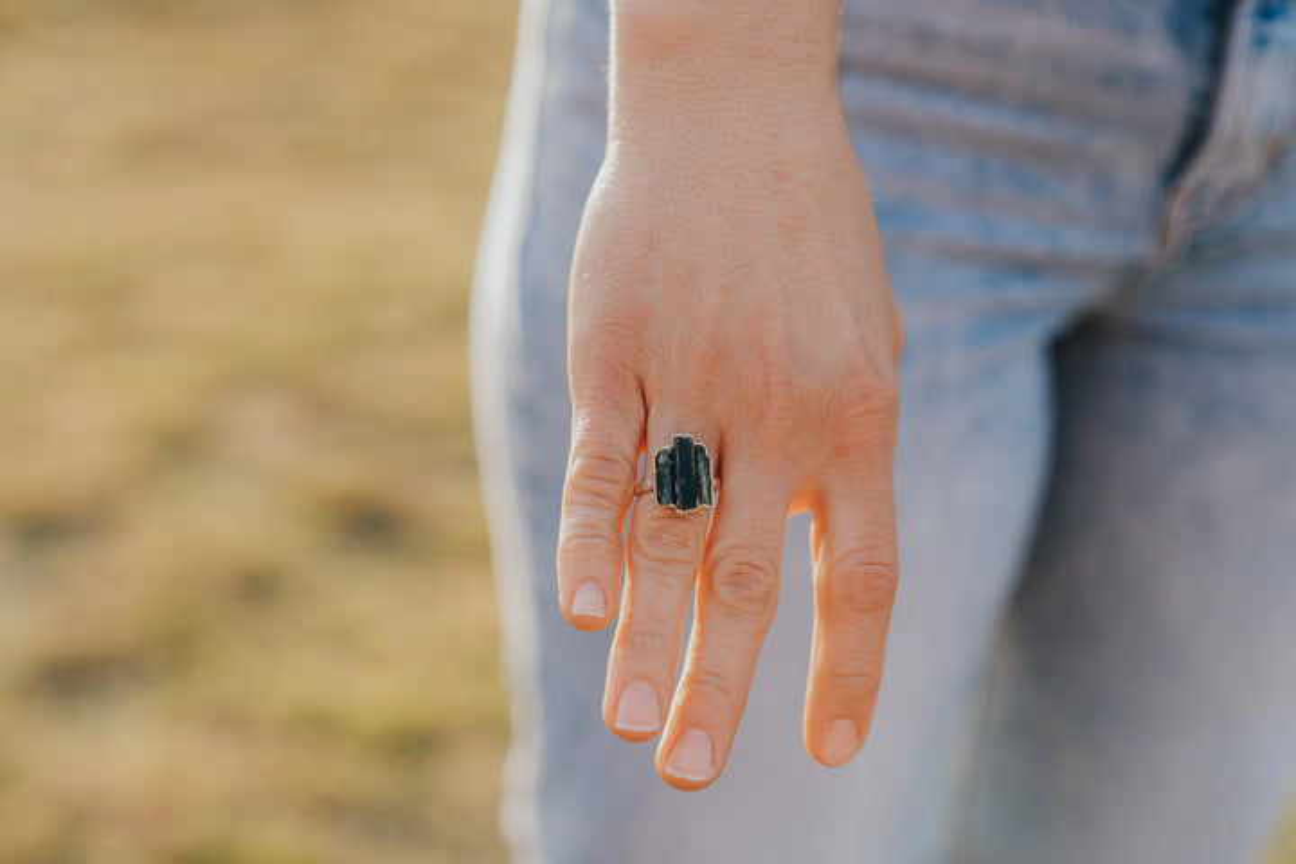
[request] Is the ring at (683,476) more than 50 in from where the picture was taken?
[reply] no
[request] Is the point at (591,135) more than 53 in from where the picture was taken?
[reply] no
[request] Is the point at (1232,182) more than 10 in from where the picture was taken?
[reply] yes
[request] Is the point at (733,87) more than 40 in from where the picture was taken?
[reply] no
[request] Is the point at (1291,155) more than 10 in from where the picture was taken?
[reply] yes
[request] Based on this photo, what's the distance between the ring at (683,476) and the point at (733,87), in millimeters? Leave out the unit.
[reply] 107
